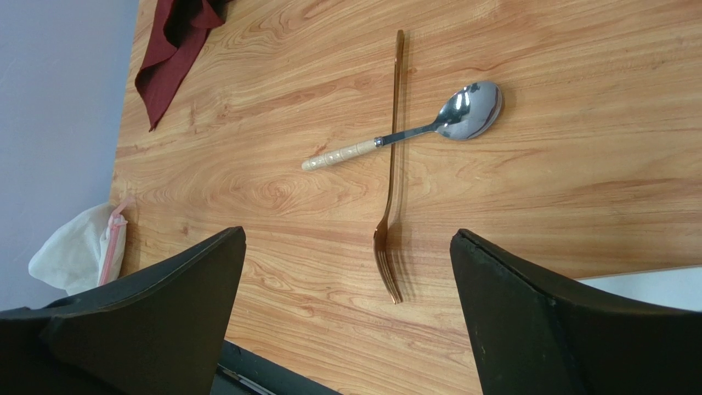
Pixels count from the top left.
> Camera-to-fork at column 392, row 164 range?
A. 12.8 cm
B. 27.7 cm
B. 27.7 cm
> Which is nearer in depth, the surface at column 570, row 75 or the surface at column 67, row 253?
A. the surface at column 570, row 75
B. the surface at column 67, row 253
A. the surface at column 570, row 75
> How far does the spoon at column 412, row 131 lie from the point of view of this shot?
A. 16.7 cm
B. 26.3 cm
B. 26.3 cm
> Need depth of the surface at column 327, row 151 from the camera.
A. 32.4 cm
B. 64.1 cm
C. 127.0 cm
A. 32.4 cm
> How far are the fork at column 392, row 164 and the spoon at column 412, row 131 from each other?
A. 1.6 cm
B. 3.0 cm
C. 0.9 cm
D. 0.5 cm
B. 3.0 cm
